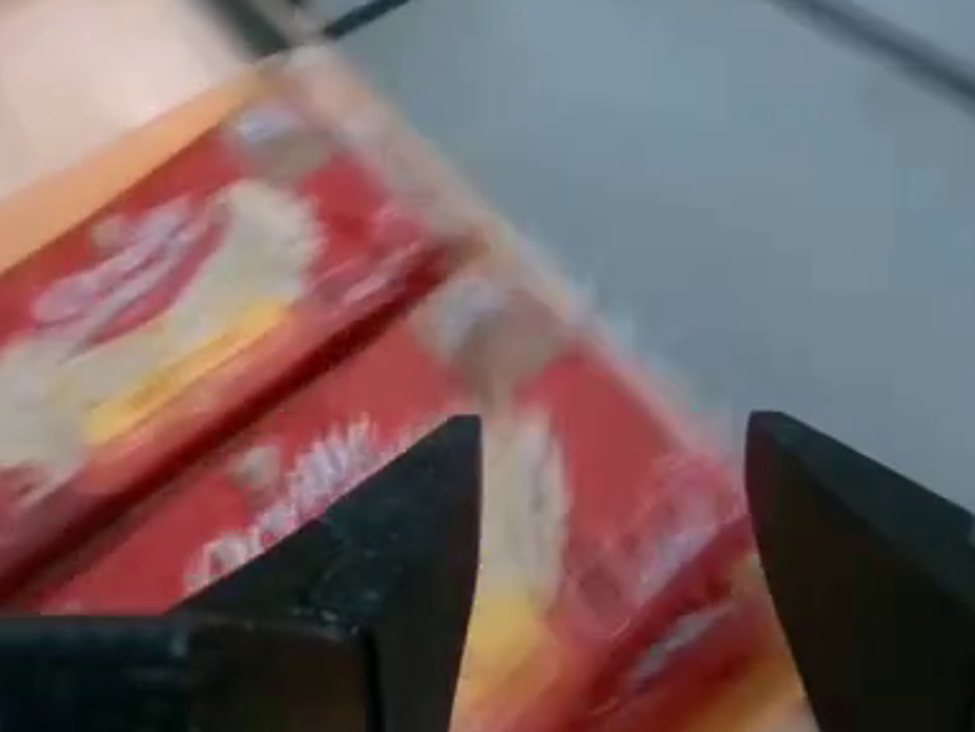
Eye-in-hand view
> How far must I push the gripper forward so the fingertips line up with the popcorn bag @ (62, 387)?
approximately 0.109 m
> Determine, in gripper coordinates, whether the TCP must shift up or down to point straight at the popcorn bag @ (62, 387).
down
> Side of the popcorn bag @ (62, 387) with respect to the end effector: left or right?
left
